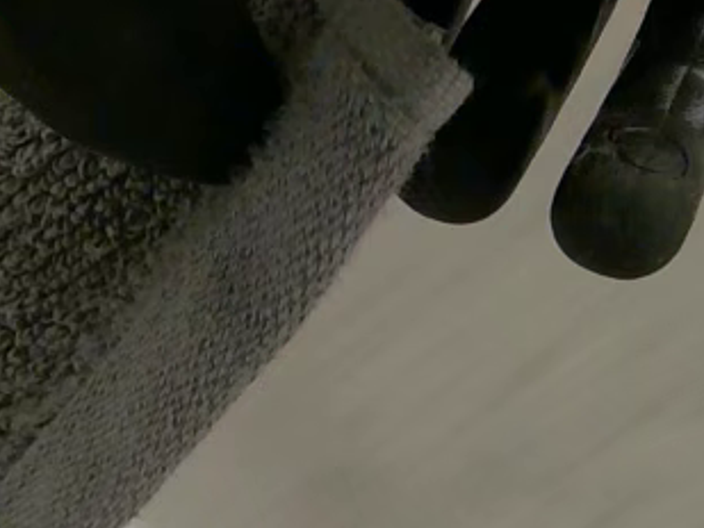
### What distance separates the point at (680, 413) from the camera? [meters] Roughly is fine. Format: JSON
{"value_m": 0.55}

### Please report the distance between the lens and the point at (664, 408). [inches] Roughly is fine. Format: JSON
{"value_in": 22}

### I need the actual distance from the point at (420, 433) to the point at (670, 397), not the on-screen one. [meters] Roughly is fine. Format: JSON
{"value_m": 0.16}

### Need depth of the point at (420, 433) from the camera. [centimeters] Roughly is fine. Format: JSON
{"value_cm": 57}

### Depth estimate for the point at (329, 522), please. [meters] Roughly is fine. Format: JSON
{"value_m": 0.59}

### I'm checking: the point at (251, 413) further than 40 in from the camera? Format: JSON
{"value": false}

